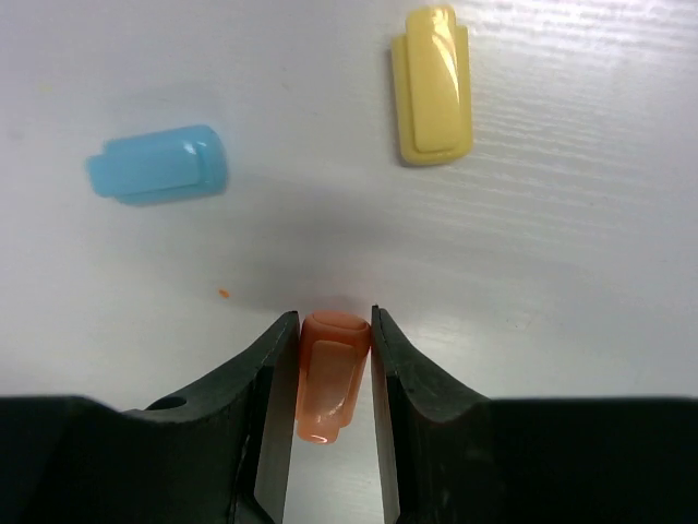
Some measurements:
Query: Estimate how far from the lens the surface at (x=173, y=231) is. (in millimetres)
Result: 168 mm
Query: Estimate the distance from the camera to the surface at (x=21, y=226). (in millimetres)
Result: 173 mm
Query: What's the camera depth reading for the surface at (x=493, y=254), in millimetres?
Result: 160 mm
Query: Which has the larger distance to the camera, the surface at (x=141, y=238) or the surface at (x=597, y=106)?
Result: The surface at (x=141, y=238)
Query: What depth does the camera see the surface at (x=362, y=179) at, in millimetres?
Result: 156 mm
